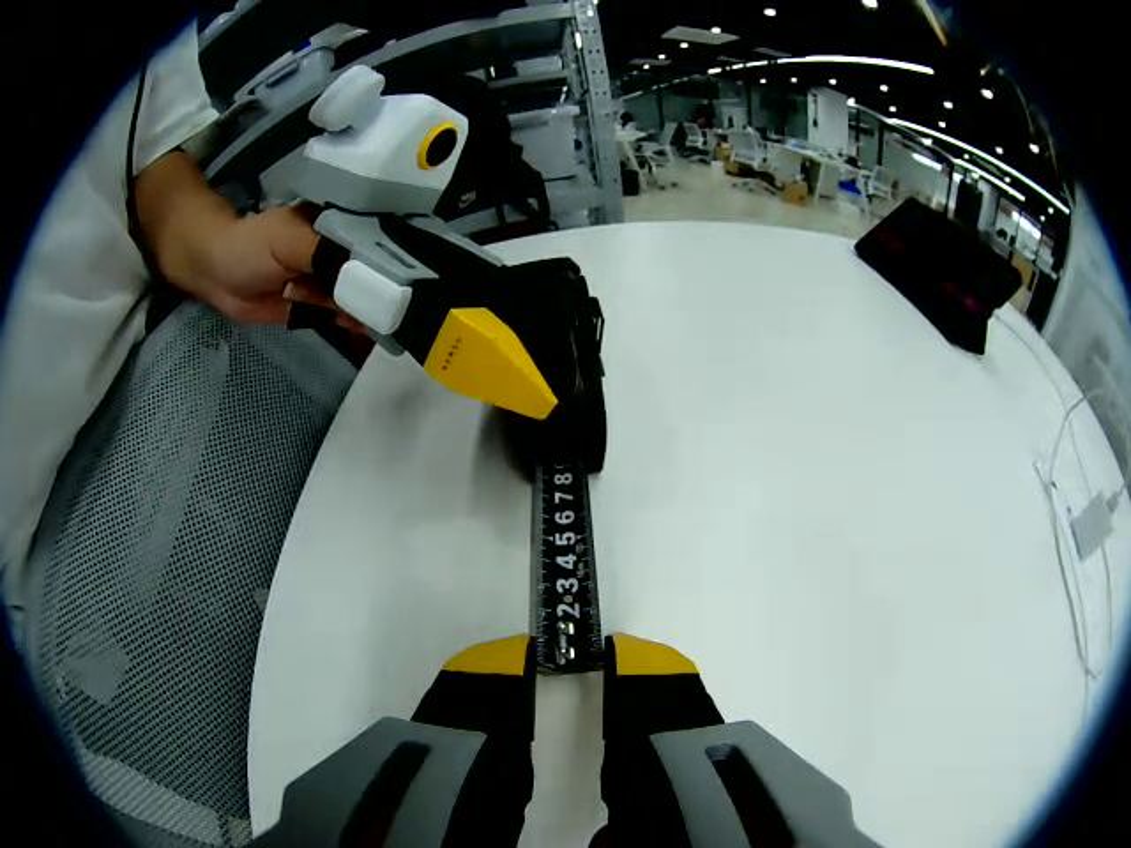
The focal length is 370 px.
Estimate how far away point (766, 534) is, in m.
0.147
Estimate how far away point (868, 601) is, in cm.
11.6
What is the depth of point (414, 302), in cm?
12.4
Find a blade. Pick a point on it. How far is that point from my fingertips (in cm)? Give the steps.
Where the fingertips would meet: at (582, 620), depth ≈ 12.5 cm
Blade: at (566, 550), depth ≈ 13.3 cm
Forward = object depth − fingertip depth = 13.3 − 12.5 = 0.8 cm
Right of the fingertips ≈ -0.6 cm
Down from the fingertips ≈ -2.5 cm
Distance = √(forward² + right² + down²) = √(0.8² + (-0.6)² + (-2.5)²) = 2.7 cm
